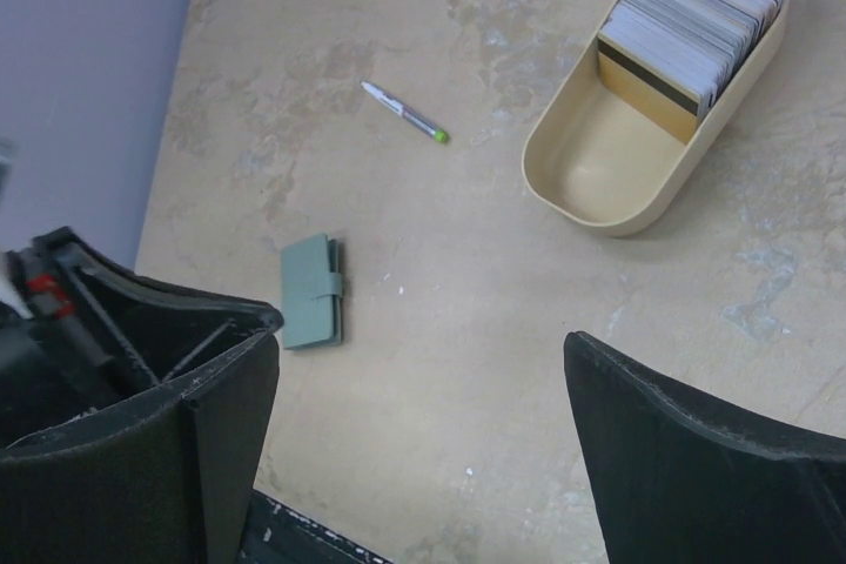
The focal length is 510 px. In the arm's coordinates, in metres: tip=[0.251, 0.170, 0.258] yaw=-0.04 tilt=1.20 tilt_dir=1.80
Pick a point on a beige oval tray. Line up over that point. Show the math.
Beige oval tray: at (608, 167)
Spot straight below the gripper: (623, 377)
Gap right in the image ≈ 0.004 m
Gap up in the image ≈ 0.150 m
Image right, in the arm's axes = (cos(yaw), sin(yaw)) = (cos(-0.04), sin(-0.04)) = (0.999, -0.040)
Image up, in the arm's axes = (-sin(yaw), cos(yaw)) = (0.040, 0.999)
Move = gap right × image right + gap up × image up = 0.004 × (0.999, -0.040) + 0.150 × (0.040, 0.999) = (0.010, 0.150) m
New position = tip + move = (0.251, 0.170) + (0.010, 0.150) = (0.261, 0.320) m
Length of the move = √(0.010² + 0.150²) = 0.150 m
Lined up to begin with (within 0.02 m)? 0.150 ≥ 0.02, so no
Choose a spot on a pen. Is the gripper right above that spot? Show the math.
Pen: at (383, 96)
Spot straight below the gripper: (623, 377)
Gap right in the image ≈ -0.195 m
Gap up in the image ≈ 0.272 m
Image right, in the arm's axes = (cos(yaw), sin(yaw)) = (cos(-0.04), sin(-0.04)) = (0.999, -0.040)
Image up, in the arm's axes = (-sin(yaw), cos(yaw)) = (0.040, 0.999)
Move = gap right × image right + gap up × image up = -0.195 × (0.999, -0.040) + 0.272 × (0.040, 0.999) = (-0.184, 0.280) m
New position = tip + move = (0.251, 0.170) + (-0.184, 0.280) = (0.067, 0.450) m
Length of the move = √((-0.184)² + 0.280²) = 0.335 m
Lined up (within 0.02 m)? 0.335 ≥ 0.02, so no
